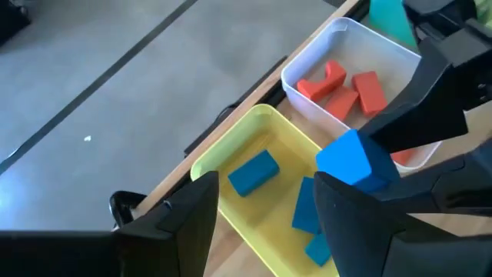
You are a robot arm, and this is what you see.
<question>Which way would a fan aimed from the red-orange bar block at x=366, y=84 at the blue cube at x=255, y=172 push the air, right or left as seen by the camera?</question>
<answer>Left.</answer>
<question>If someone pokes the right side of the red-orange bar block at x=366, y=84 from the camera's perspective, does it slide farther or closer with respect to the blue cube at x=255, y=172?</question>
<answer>Closer.</answer>
